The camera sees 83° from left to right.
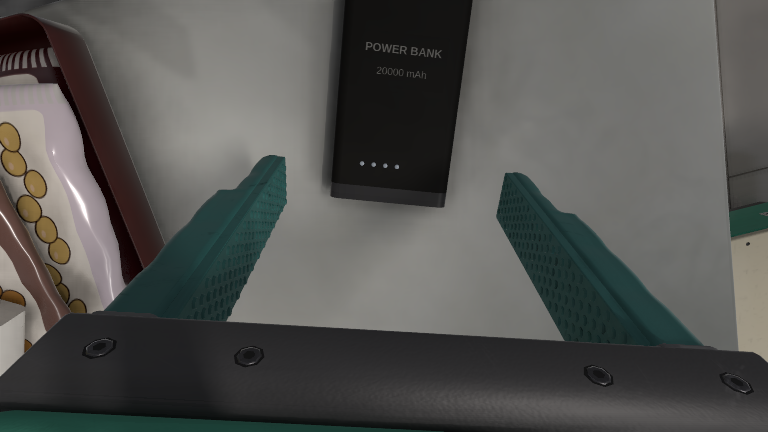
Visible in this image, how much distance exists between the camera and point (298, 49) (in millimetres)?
265

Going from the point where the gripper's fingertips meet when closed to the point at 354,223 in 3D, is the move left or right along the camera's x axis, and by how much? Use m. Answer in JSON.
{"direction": "left", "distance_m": 0.025}

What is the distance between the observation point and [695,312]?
31.3 cm

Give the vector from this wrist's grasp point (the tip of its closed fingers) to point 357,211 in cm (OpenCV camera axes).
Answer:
(-2.3, 1.1, 8.2)

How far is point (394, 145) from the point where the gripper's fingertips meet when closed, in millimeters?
56

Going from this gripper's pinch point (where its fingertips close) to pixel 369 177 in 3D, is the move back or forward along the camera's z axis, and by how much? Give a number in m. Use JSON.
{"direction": "forward", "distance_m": 0.053}

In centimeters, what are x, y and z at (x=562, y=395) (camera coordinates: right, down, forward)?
(2.8, 2.8, 6.8)

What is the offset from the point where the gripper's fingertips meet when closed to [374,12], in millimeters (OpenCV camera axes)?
(-10, -99, 32)

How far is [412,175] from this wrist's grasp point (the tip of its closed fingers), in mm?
55

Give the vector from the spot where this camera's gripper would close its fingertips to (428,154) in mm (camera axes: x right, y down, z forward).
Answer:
(22, -23, 50)

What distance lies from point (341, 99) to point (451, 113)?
2.55 inches

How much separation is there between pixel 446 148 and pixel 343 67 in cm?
7.6

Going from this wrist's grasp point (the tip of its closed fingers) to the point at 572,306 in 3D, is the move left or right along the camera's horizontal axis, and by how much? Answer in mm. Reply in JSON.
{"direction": "right", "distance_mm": 52}

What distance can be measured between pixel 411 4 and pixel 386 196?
4.29 inches

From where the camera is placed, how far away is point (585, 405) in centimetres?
6.7

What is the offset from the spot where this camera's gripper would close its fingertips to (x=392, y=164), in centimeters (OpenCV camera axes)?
(0.0, -1.7, 5.1)

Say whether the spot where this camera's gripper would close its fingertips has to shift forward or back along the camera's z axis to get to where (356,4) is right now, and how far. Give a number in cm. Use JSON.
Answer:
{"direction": "forward", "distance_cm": 3.0}

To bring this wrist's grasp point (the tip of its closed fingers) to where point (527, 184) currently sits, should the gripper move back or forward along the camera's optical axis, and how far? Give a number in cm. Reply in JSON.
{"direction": "back", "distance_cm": 1.9}

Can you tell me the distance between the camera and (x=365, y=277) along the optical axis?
300 mm

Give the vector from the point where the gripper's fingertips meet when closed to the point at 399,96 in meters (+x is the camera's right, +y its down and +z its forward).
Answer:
(0.004, -0.056, 0.042)
